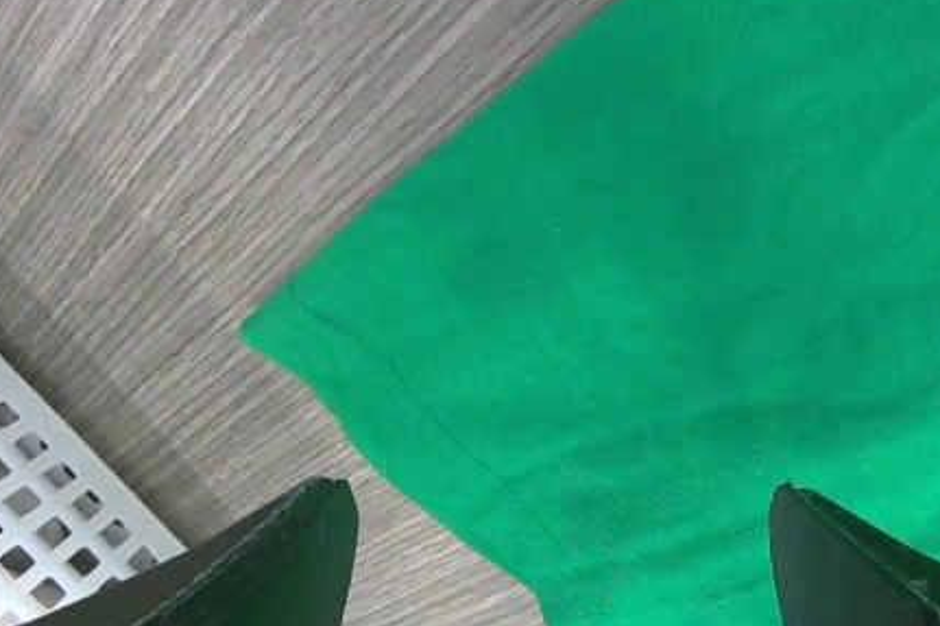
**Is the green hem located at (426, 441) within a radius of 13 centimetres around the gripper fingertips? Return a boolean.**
True

